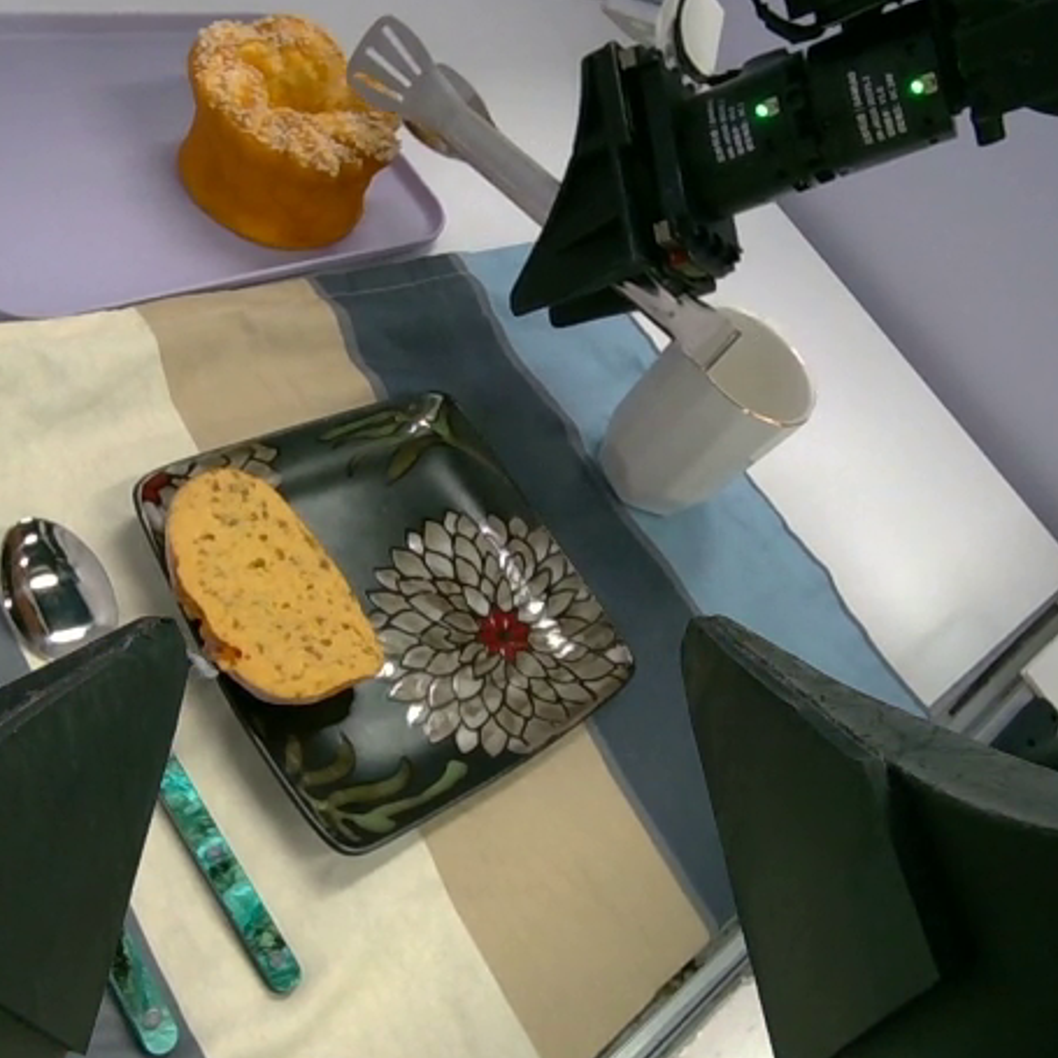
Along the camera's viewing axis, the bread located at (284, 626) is 37 centimeters out.
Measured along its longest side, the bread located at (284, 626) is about 11 centimeters.
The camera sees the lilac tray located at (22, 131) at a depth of 50 centimeters.
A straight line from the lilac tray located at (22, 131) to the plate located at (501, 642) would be 39 centimeters long.
